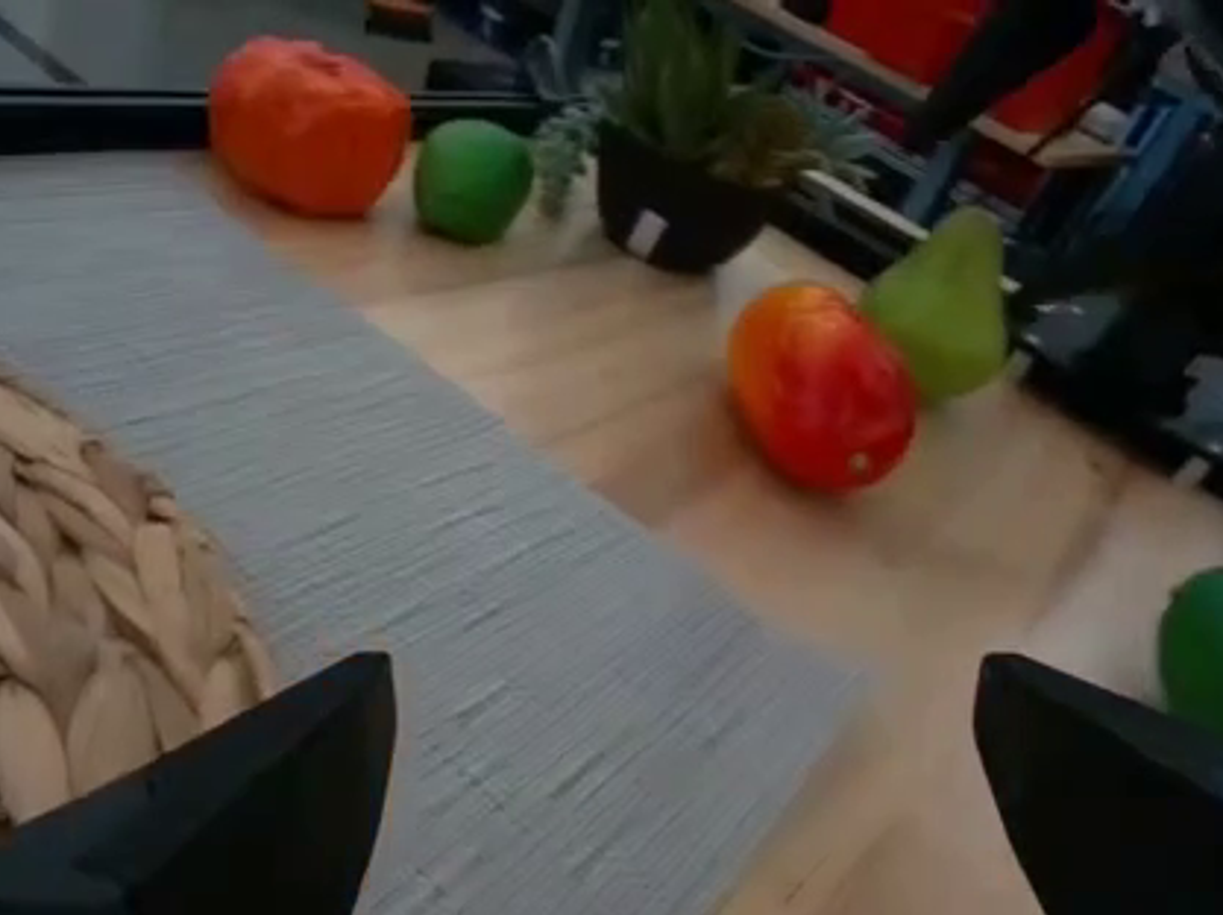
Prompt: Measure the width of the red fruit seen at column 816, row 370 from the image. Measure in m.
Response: About 0.060 m

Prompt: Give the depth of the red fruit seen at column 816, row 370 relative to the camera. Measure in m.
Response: About 0.347 m

